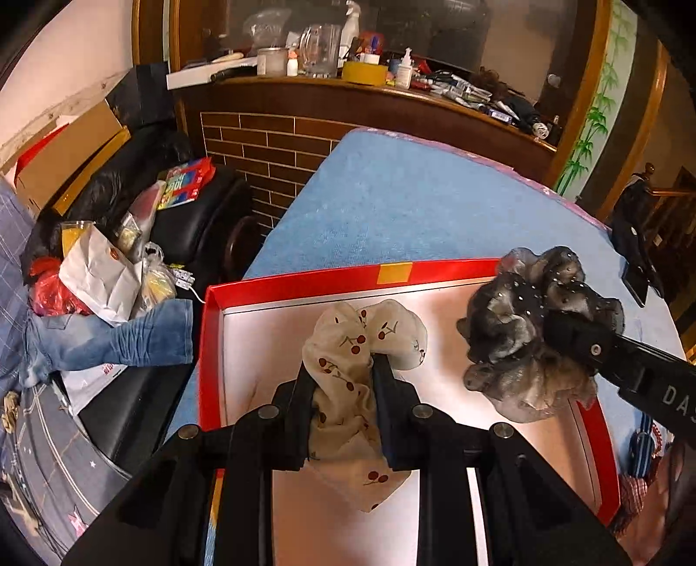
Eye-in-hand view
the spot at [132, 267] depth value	52 cm
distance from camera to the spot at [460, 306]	19 cm
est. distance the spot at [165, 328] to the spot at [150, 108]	77 cm
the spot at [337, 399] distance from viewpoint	9 cm
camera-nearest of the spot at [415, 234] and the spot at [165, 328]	the spot at [415, 234]
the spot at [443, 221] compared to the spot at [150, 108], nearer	the spot at [443, 221]
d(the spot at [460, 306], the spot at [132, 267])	71 cm
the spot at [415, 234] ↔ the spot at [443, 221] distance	5 cm
